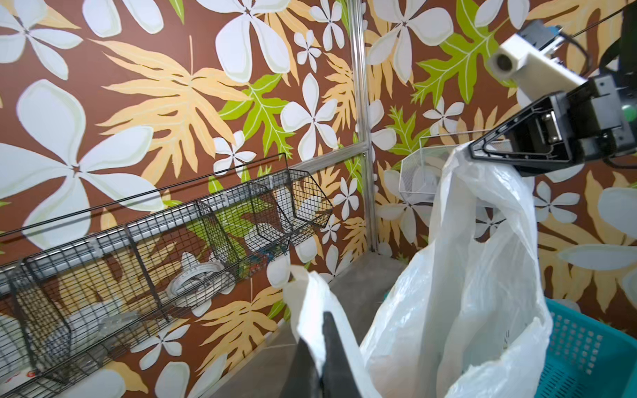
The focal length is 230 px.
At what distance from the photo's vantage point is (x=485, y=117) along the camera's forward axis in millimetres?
574

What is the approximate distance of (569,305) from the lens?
1.906 feet

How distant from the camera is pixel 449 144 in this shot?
0.651m

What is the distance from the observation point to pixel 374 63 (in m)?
0.739

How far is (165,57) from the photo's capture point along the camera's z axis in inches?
15.82

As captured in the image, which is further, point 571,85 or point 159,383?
point 159,383

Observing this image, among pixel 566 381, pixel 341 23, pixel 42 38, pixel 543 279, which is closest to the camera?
pixel 42 38

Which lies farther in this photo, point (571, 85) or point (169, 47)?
point (169, 47)

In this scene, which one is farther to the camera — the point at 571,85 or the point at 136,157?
the point at 136,157

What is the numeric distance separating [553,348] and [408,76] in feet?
2.243

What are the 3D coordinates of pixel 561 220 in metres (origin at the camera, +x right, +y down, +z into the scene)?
(0.556, 0.046, 0.536)

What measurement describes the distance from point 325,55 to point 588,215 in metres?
0.719

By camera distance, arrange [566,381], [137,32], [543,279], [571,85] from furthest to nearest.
[543,279] > [566,381] > [137,32] > [571,85]

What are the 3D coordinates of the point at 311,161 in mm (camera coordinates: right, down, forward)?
(-20, -97, 648)

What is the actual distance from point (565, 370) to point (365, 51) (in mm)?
876

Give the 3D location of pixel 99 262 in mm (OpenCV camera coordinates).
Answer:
(-356, 96, 381)

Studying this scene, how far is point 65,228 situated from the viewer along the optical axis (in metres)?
0.349

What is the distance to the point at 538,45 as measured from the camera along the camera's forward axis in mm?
236

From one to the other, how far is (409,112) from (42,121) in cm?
77.5

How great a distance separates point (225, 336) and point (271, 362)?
124 millimetres

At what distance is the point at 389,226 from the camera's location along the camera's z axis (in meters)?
0.898

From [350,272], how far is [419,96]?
1.868 ft

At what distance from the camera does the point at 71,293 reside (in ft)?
1.195
